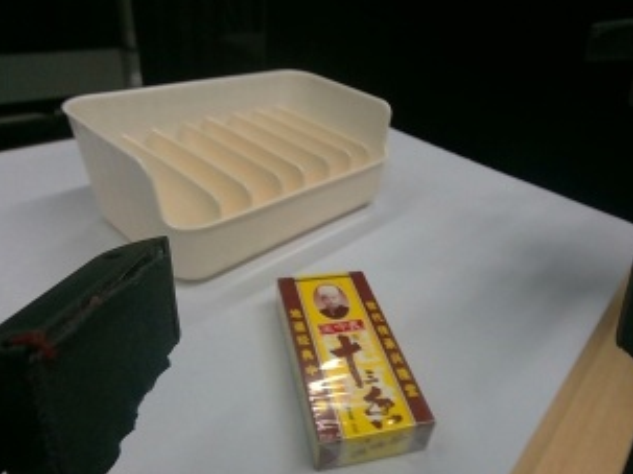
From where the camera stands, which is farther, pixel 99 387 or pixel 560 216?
pixel 560 216

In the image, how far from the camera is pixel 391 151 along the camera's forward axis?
55.6 centimetres

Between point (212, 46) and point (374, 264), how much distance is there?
7.229 ft

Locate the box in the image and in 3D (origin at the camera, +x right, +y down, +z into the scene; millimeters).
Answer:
(352, 366), at (19, 69, 239)

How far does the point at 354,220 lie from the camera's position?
16.07 inches

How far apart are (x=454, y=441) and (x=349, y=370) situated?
0.217ft

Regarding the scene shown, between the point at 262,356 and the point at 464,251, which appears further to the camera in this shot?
the point at 464,251

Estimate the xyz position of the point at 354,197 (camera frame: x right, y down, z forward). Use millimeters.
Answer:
(34, -35, 397)

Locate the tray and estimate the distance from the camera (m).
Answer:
(258,224), 0.320 m

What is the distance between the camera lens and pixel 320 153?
391 millimetres

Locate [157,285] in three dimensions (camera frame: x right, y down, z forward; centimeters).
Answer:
(-2.7, 0.8, 7.9)

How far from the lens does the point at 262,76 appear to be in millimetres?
437

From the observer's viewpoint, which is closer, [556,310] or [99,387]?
[99,387]

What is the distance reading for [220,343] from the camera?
27.4 cm

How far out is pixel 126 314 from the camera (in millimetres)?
71

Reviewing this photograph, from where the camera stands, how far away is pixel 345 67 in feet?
4.10

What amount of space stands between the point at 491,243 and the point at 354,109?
0.18 m

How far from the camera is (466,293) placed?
0.34m

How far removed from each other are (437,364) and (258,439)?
117mm
